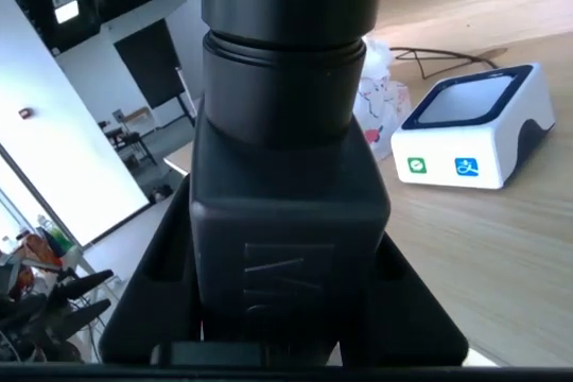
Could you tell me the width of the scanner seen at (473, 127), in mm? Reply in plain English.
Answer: I'd put it at 148 millimetres.
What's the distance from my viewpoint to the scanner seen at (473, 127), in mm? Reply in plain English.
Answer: Somewhere near 285 millimetres.
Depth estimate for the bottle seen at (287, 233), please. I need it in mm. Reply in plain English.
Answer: About 65 millimetres.
